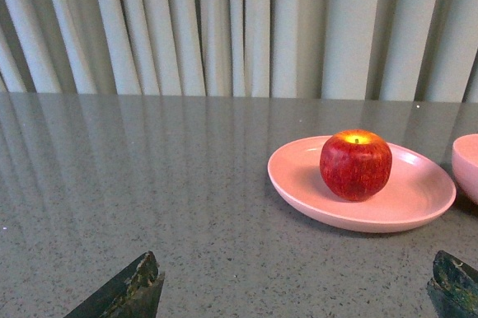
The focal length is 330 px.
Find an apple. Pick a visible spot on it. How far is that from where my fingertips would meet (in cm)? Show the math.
Where the fingertips would meet: at (288, 256), depth ≈ 10.2 cm
Apple: at (355, 165), depth ≈ 30.8 cm
Ahead = object depth - fingertip depth = 30.8 - 10.2 = 20.6 cm
Right of the fingertips ≈ 8.1 cm
Down from the fingertips ≈ -4.2 cm
Total distance = sqrt(ahead^2 + right^2 + down^2) = sqrt(20.6^2 + 8.1^2 + (-4.2)^2) = 22.5 cm
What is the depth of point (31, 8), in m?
0.650
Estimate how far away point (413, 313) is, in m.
0.227
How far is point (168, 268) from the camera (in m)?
0.263
